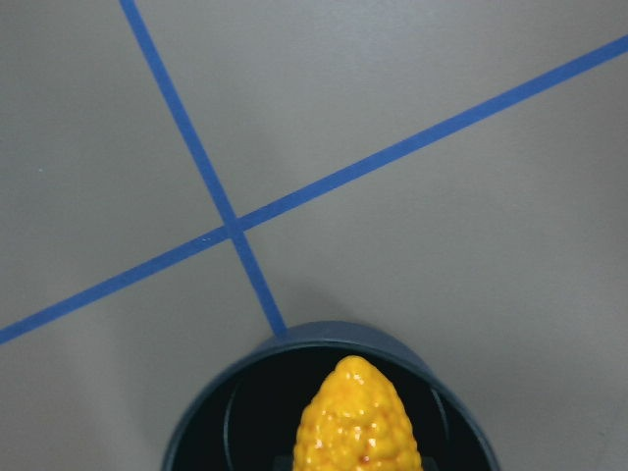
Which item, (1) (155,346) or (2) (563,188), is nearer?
(2) (563,188)

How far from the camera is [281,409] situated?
0.298 m

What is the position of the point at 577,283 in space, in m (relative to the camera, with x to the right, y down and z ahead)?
(0.171, 0.032, 0.294)

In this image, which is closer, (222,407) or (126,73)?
(222,407)

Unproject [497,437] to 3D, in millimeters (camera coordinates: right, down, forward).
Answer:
(121, 134, 298)

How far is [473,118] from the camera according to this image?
299 millimetres

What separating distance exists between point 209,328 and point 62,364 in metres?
0.112

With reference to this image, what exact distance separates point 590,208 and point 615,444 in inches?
6.06

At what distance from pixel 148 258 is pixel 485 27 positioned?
0.277 meters

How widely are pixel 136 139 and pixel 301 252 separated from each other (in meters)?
0.142

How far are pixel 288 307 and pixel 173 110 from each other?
6.30 inches

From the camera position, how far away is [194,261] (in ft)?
1.037

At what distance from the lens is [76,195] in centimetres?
32.4

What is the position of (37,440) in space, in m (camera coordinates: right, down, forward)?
(-0.200, 0.149, 0.325)

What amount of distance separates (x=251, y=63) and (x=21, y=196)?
193mm

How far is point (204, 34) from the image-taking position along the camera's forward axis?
31.6cm

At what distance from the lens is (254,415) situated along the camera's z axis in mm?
300

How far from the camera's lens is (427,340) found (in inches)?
11.88

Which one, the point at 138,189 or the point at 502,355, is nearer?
the point at 502,355

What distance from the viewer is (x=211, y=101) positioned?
316mm

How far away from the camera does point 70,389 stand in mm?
323
